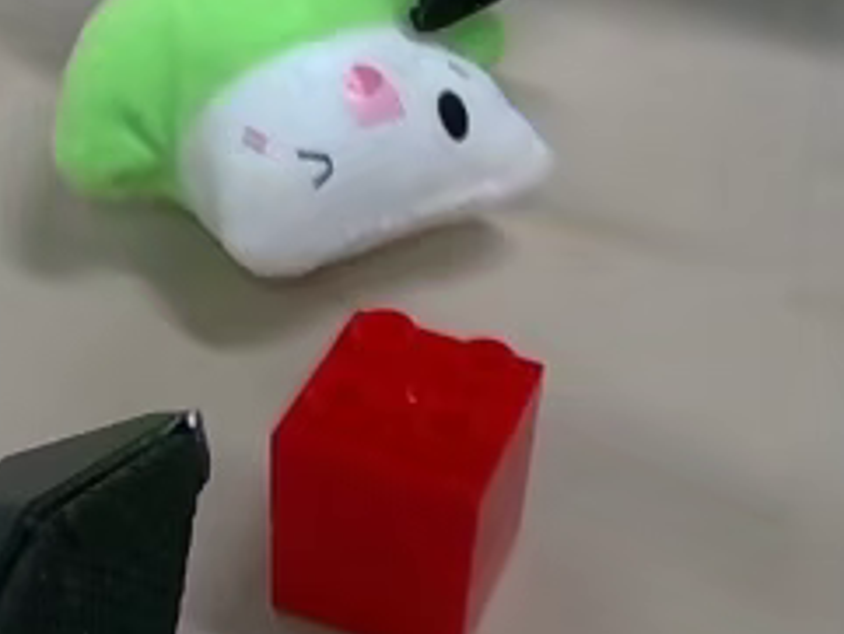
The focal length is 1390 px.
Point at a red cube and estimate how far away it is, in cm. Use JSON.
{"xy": [404, 488], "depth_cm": 19.4}
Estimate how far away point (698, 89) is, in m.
0.357
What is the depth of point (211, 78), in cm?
25.5
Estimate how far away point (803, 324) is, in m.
0.289
